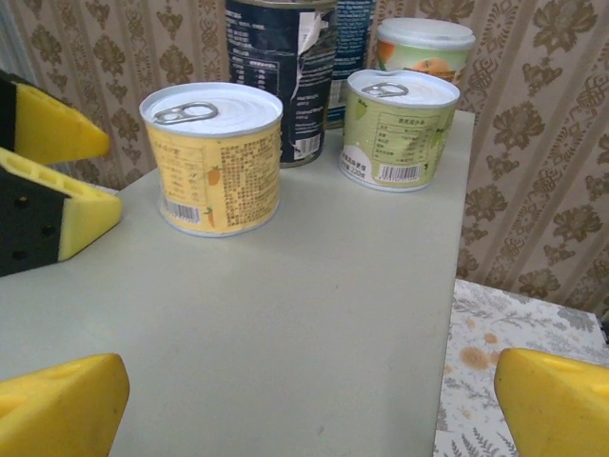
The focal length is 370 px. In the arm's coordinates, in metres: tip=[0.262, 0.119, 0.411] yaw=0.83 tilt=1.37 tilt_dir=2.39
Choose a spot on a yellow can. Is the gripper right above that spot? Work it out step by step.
Yellow can: pixel (214, 156)
Where the gripper would land: (303, 455)
Gap right in the image ~ -0.046 m
Gap up in the image ~ 0.114 m
Image right, in the arm's axes = (cos(yaw), sin(yaw)) = (cos(0.83), sin(0.83)) = (0.675, 0.738)
Image up, in the arm's axes = (-sin(yaw), cos(yaw)) = (-0.738, 0.675)
Move = gap right * image right + gap up * image up = -0.046 * (0.675, 0.738) + 0.114 * (-0.738, 0.675) = (-0.115, 0.043) m
Goal = tip + move = (0.262, 0.119) + (-0.115, 0.043) = (0.147, 0.162) m
Length of the move = sqrt((-0.115)**2 + 0.043**2) = 0.123 m
Lined up (within 0.02 m)? 0.123 >= 0.02, so no
